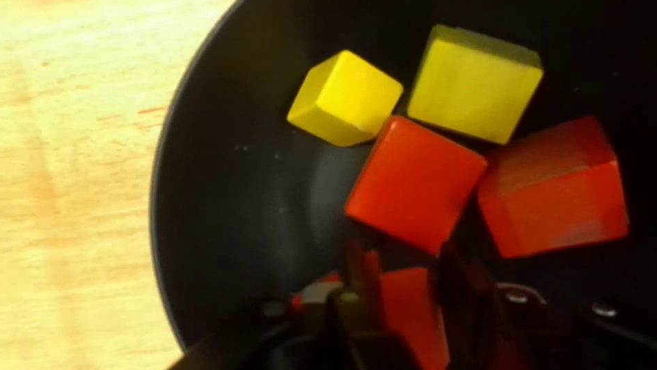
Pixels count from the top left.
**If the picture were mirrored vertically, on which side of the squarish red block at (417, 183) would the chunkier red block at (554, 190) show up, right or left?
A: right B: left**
A: right

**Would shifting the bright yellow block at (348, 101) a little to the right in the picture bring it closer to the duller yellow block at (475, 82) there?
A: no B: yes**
B: yes

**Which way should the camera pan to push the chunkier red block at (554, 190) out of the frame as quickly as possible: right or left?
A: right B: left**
B: left

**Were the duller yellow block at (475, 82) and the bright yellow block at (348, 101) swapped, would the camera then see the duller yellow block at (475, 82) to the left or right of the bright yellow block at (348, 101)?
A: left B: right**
A: left

